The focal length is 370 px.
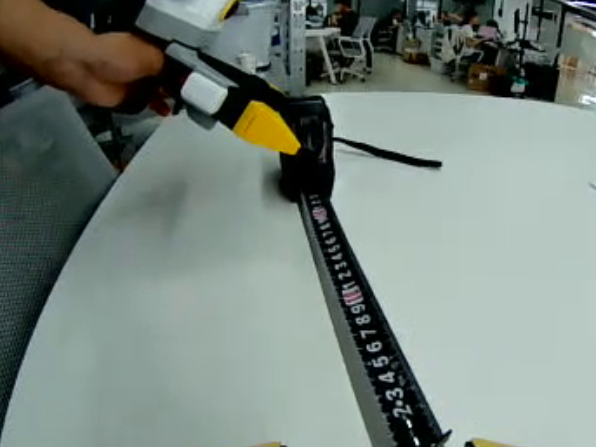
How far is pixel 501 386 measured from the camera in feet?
0.505

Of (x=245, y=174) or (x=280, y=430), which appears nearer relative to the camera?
(x=280, y=430)

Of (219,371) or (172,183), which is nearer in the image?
(219,371)

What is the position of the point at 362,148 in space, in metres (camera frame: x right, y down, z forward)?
(0.071, -0.087, 0.413)

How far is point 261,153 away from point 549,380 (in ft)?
1.242

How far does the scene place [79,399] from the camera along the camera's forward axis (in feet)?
0.563

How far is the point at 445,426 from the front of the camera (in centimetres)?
14.2

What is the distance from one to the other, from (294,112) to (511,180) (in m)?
0.242

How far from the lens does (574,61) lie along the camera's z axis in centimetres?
397.0

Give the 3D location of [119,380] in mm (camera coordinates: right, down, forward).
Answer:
(-109, 84, 183)

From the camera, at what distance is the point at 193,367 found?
0.615ft

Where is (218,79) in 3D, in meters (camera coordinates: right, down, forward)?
(-0.062, -0.106, 0.253)

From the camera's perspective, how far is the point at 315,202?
308 mm

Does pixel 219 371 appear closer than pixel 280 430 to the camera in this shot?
No

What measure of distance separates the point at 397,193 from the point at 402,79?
179.67 inches

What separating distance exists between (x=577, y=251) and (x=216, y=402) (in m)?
0.292

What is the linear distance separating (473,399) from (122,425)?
0.184 meters

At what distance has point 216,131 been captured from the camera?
0.541 metres

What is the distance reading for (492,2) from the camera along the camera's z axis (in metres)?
4.722

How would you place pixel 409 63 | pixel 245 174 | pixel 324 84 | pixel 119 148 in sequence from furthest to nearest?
pixel 409 63, pixel 324 84, pixel 119 148, pixel 245 174

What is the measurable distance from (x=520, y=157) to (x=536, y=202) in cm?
12.9

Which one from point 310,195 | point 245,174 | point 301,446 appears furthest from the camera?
point 245,174

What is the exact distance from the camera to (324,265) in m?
0.241
